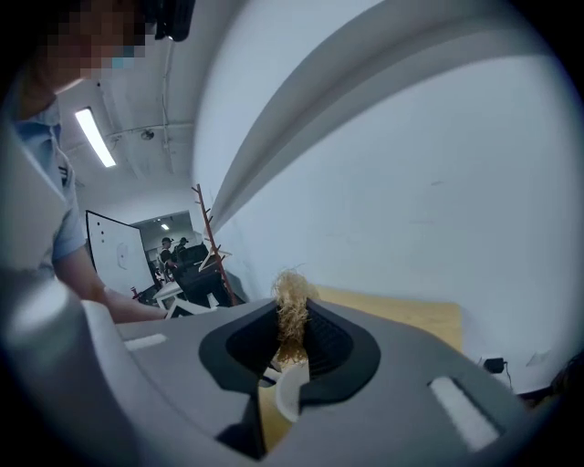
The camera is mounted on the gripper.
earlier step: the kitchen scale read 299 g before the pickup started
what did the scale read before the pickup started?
the scale read 299 g.

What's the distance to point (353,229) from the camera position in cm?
45.0 centimetres

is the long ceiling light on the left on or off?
switched on

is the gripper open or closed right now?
it looks closed around the bristly tan thing between its dark jaws.

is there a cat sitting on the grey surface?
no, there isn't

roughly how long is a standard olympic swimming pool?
an olympic swimming pool is 50 metres long.

